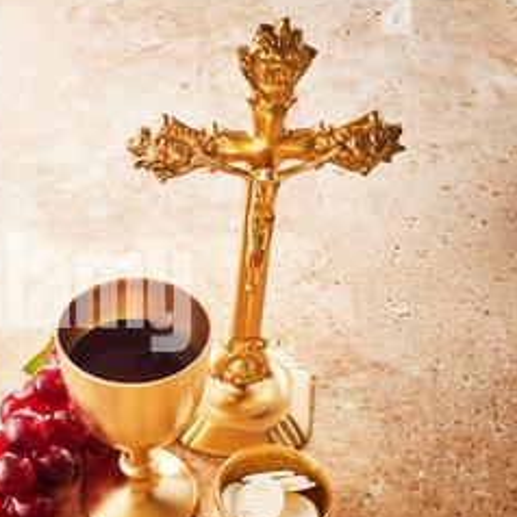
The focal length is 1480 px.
Measured in 3D, the distance from the bunch of red grapes @ <29, 461> to the red wine in chalice @ <129, 352> is 9.2 cm.
Measured in 3D, the distance from the cross base @ <255, 411> to the gold bowl @ <274, 463> is 5.5 cm.
Measured in 3D, the distance from point <348, 96> to the golden crucifix @ <263, 166> is 43.2 cm.
Measured in 3D, the distance from point <263, 142> to the gold chalice @ <135, 400> is 15.6 cm.
Measured in 3D, the distance from point <150, 250> to point <418, 109> is 27.6 cm.
Comparing how far the cross base @ <255, 411> and point <150, 250> are from the camera, the nearer is the cross base @ <255, 411>.
